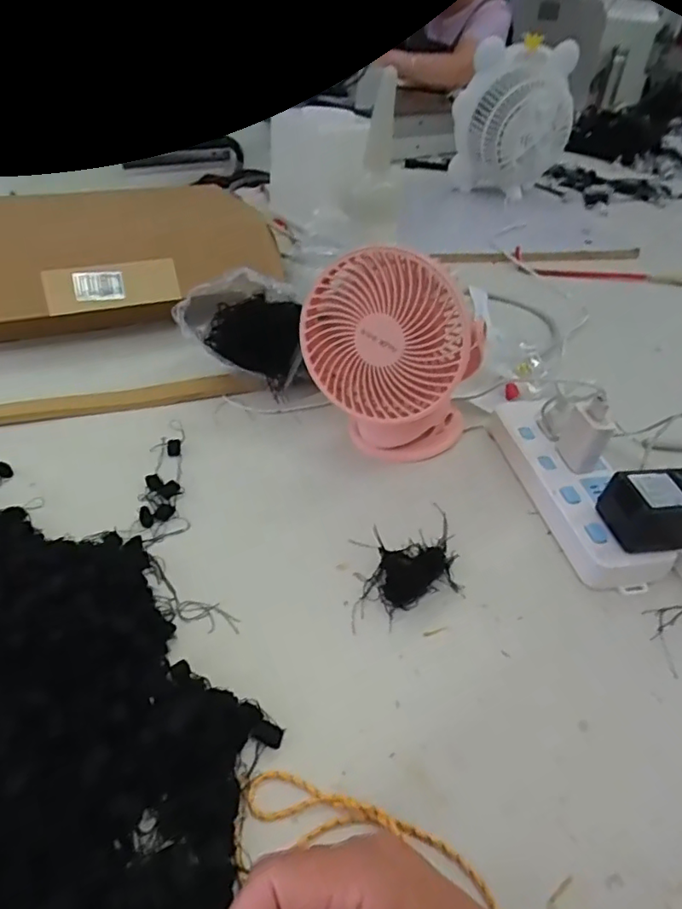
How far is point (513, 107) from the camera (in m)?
1.07
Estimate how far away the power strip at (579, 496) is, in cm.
51.4
